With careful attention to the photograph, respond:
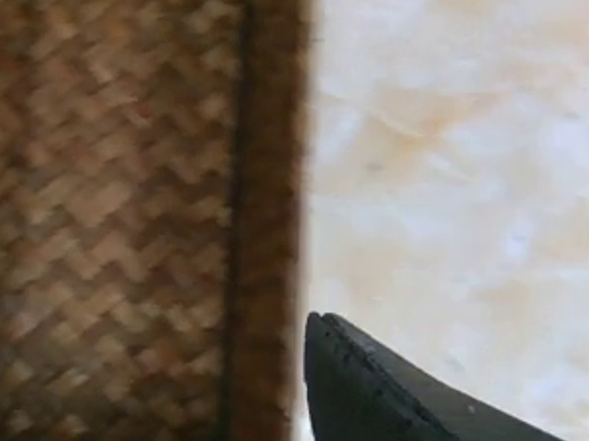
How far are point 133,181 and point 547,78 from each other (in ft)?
0.569

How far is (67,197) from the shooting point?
11.56 inches

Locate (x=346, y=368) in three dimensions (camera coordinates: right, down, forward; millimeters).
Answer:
(7, 22, 130)

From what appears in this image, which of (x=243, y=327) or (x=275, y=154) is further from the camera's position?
(x=243, y=327)

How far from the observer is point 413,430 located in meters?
0.104

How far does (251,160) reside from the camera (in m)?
0.297

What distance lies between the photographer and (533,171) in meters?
0.360

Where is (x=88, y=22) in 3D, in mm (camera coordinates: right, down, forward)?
(-75, -73, 299)

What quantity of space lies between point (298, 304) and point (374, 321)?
81 millimetres

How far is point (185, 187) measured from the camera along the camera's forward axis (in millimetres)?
309

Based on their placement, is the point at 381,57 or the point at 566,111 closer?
the point at 381,57

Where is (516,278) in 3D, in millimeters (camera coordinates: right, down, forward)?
(84, 23, 355)

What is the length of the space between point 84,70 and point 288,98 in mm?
84

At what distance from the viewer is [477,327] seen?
13.74 inches

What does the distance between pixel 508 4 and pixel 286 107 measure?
141 millimetres

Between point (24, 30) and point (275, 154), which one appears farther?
point (24, 30)

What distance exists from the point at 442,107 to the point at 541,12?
5.8 centimetres

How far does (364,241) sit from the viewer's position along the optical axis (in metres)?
0.336

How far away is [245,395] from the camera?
29.1 centimetres

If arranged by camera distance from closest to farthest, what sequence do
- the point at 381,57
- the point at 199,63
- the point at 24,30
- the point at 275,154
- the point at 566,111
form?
1. the point at 275,154
2. the point at 24,30
3. the point at 199,63
4. the point at 381,57
5. the point at 566,111

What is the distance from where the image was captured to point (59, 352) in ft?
0.955

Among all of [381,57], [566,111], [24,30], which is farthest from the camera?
[566,111]

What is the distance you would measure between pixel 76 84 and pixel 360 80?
111 millimetres
